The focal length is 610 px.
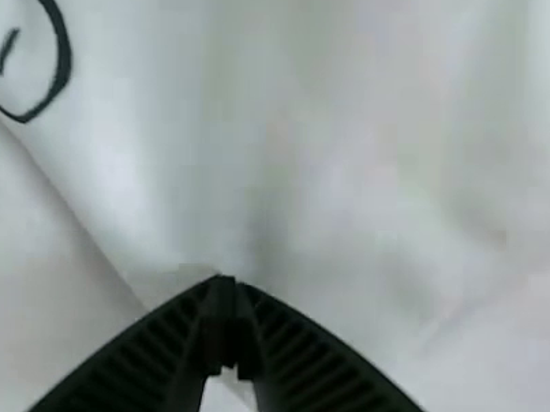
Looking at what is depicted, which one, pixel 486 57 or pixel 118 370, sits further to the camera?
pixel 486 57

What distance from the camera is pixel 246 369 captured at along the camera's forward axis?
0.120 meters

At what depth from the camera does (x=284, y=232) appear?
149 millimetres

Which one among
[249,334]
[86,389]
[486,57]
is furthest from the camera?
[486,57]

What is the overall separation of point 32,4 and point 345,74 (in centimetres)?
7.4

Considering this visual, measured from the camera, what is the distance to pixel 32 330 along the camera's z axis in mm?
157

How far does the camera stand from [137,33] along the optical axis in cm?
14.4

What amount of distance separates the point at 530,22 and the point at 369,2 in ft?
0.119

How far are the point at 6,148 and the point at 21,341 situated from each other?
50mm

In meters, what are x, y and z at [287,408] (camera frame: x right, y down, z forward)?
(0.002, 0.032, 0.097)

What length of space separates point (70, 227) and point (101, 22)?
5.0 centimetres

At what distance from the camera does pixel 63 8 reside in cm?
14.3

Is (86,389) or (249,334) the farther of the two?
(249,334)

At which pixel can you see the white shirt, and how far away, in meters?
(348,113), 0.146 meters

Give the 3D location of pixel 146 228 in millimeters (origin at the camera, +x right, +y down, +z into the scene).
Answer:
(-31, 5, 148)

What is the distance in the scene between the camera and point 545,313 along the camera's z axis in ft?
0.495

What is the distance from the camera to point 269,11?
0.467 ft

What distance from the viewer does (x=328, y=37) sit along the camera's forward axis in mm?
143
